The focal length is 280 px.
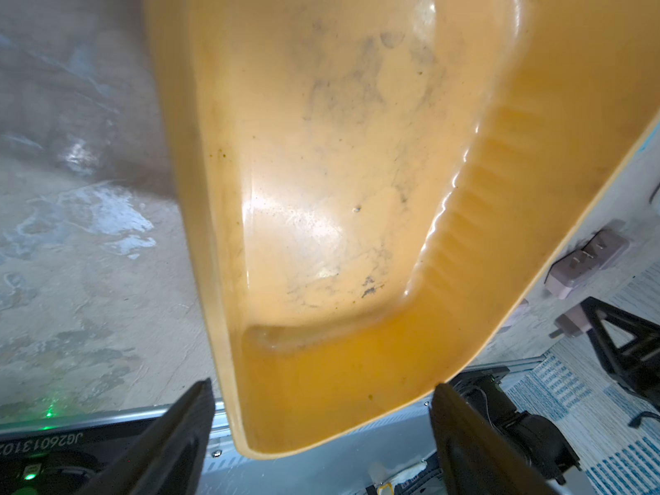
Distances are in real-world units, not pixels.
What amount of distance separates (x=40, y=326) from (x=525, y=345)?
0.653 metres

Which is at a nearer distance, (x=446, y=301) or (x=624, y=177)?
(x=446, y=301)

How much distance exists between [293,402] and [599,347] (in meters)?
0.405

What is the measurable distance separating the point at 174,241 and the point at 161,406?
139 millimetres

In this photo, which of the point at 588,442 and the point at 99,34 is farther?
the point at 588,442

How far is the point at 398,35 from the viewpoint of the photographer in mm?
110

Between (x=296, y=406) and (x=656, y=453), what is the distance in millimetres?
787

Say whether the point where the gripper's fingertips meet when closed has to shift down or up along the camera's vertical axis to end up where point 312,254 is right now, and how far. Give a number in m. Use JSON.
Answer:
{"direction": "up", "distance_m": 0.045}

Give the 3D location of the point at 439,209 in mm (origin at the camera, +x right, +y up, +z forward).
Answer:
(72, 23, 181)

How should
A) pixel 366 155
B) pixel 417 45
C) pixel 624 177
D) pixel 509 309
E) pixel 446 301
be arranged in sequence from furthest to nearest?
pixel 624 177 → pixel 446 301 → pixel 509 309 → pixel 366 155 → pixel 417 45

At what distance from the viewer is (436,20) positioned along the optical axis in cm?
11.2

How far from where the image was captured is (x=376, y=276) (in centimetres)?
19.9

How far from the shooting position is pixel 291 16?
9.4cm

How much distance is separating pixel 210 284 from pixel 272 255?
3.40 inches

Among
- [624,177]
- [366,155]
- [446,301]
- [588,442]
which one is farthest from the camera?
[588,442]

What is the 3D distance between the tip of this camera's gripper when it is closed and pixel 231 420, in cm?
4.5

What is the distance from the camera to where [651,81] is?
0.097 metres

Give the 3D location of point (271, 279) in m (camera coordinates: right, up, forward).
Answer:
(-0.034, -0.017, 0.162)

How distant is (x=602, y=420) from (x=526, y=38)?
80.7 centimetres

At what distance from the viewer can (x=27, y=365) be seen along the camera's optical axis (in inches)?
5.48

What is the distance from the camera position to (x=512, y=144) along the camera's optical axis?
14.3cm

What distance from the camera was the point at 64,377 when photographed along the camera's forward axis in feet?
0.501

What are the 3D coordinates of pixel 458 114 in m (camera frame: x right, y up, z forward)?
(0.067, 0.065, 0.143)

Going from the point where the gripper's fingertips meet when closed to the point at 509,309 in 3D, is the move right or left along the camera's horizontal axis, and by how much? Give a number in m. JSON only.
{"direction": "right", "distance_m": 0.104}

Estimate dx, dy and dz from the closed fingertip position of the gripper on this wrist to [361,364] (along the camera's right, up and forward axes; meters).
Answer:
(0.023, -0.032, 0.111)

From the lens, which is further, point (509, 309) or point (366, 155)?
point (509, 309)

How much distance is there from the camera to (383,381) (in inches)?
7.90
